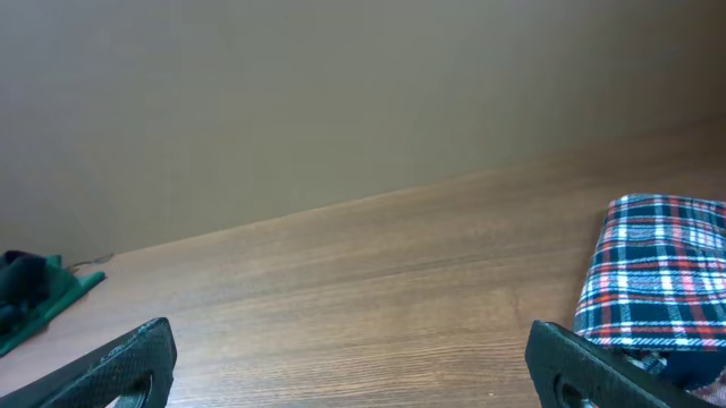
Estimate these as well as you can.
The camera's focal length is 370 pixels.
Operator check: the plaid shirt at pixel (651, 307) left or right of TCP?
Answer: From what I can see, right.
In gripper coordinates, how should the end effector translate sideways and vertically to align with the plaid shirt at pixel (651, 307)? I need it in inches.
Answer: You'd move 7.9 inches right and 3.9 inches down.
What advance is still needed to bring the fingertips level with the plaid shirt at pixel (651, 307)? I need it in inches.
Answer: Looks like 5.1 inches.
